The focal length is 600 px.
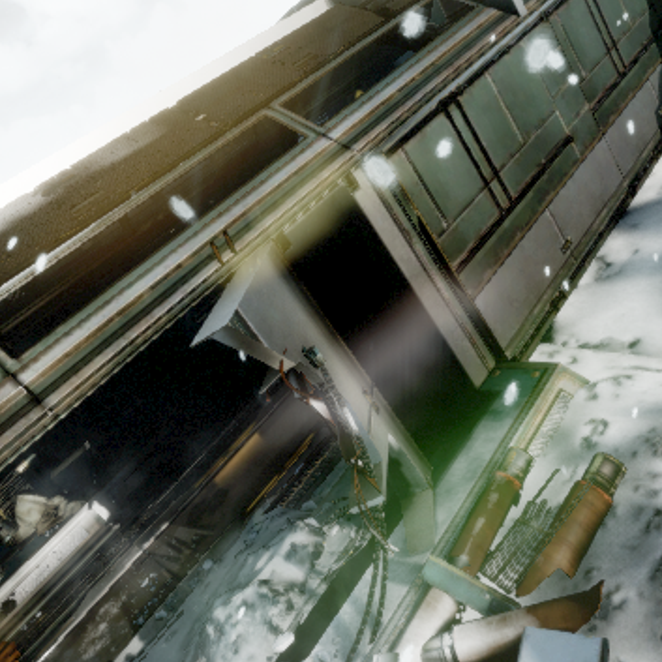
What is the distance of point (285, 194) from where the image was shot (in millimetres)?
5513

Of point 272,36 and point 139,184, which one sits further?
point 272,36

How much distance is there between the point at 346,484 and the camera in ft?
21.5

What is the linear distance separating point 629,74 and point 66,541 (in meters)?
11.3

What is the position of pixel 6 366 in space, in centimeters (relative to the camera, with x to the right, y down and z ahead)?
(-236, 24, 443)

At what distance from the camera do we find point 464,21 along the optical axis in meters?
7.38

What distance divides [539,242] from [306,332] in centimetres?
364

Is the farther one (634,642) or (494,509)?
(494,509)

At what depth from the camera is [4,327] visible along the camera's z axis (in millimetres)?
10133

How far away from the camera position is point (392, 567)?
5.24m

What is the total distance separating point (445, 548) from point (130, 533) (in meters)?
6.15

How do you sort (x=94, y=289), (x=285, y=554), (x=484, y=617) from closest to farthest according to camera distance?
(x=484, y=617), (x=285, y=554), (x=94, y=289)

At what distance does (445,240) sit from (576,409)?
6.73ft

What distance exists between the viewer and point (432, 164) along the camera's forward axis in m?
6.01

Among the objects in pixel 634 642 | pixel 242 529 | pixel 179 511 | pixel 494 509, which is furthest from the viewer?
pixel 179 511

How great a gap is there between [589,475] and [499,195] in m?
3.24

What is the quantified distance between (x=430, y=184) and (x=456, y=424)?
2471 mm

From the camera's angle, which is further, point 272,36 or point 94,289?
point 94,289

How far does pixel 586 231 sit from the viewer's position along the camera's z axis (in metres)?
7.56

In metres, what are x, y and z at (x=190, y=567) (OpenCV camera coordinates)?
(-1.77, 2.93, 7.89)

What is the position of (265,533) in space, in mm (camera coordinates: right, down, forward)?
(-757, 2295, 7189)

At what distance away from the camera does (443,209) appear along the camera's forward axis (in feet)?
20.0

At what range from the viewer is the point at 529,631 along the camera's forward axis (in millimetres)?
4129
